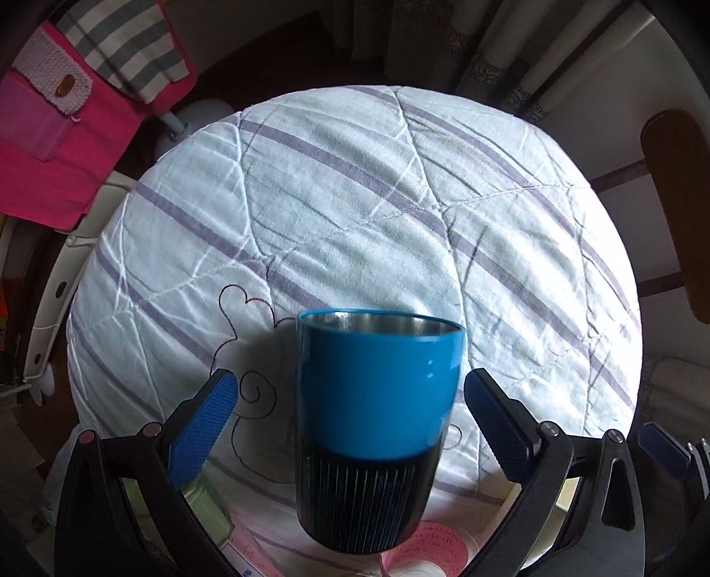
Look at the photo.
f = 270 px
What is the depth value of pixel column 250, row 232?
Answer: About 13 cm from the camera.
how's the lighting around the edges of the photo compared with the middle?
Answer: the edges are quite dark while the middle is brighter.
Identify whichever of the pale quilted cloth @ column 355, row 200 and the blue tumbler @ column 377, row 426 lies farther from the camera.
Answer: That would be the pale quilted cloth.
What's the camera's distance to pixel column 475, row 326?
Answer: Its depth is about 13 cm.
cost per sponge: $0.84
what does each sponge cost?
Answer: each sponge costs $0.84.
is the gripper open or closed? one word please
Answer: open
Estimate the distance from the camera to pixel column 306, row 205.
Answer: About 13 cm from the camera.
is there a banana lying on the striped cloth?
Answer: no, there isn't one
